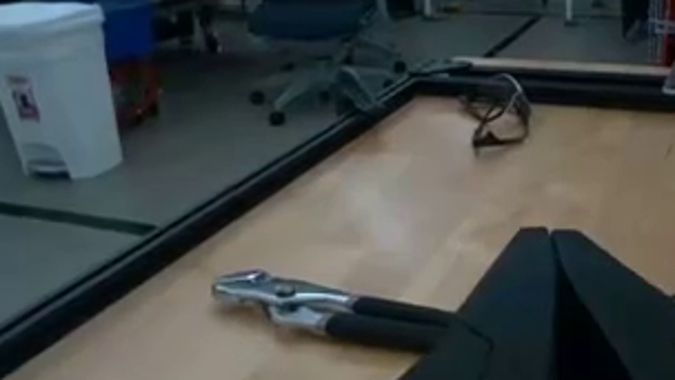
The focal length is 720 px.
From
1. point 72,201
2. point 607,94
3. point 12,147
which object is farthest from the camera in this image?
point 12,147

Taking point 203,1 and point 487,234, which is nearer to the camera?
point 487,234

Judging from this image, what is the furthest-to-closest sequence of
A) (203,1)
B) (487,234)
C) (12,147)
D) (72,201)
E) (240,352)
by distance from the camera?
(203,1), (12,147), (72,201), (487,234), (240,352)

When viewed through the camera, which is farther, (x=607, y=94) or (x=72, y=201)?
(x=72, y=201)

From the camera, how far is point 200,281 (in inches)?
19.97

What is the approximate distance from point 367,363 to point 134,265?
0.622ft

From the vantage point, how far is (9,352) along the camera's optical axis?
441 millimetres

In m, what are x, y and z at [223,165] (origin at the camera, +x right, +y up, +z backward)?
(-0.406, 0.095, -2.812)

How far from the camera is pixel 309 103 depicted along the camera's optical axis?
346.4cm

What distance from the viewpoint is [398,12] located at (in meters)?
4.943

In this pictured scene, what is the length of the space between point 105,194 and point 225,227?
222.8 centimetres

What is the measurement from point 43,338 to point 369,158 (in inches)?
12.23

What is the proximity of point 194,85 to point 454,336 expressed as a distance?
3.906 metres

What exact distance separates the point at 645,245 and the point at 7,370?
38.6 centimetres

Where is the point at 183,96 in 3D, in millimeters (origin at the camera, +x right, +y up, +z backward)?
(-730, 462, -3717)

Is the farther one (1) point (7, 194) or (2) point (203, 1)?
(2) point (203, 1)

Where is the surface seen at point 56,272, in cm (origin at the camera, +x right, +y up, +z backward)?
(-76.0, -22.3, -221.9)

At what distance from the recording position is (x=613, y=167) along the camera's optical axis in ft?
1.929

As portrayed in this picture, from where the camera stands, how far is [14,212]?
263.7 centimetres

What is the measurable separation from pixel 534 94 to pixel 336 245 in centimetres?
35.3

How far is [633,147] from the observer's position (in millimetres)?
618

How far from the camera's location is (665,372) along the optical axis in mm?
61

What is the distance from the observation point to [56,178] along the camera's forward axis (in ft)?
9.422
